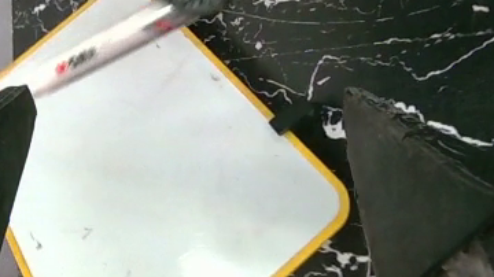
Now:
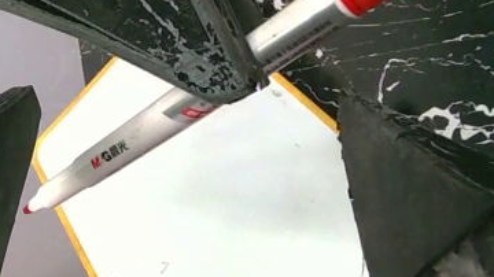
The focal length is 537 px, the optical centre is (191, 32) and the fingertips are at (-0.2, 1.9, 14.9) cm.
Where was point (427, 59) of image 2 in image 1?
[357, 58]
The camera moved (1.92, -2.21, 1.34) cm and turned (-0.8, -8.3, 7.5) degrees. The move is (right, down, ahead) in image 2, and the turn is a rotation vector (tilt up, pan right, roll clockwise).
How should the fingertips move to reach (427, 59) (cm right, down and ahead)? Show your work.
Match in image 1: (357, 58)
Lens distortion: small
With the camera's turn undone = (357, 58) rotated by (0.8, 8.3, -7.5) degrees = (448, 23)
Parallax in y = 23 - 59 = -36 px
Pixels from centre = 23 - 32 = -9 px
Depth = (focal length * move down - pixels from centre * move ahead) / parallax = (537 * (-2.21) - (-9) * 1.34) / (-36) = (-1186.77 - (-12.06)) / (-36) = -1174.71 / (-36) = 32.6 cm
Right of the camera = (x - centre x) * depth / focal length = (427 - 191) * 32.6 / 537 = 14.3 cm
Down from the camera = (y - centre y) * depth / focal length = (59 - 32) * 32.6 / 537 = 1.6 cm
Offset = (right, down, depth) - fingertips = (14.3, 1.6, 32.6) - (-0.2, 1.9, 14.9) = (14.5, -0.3, 17.7) cm
Between the fingers? no
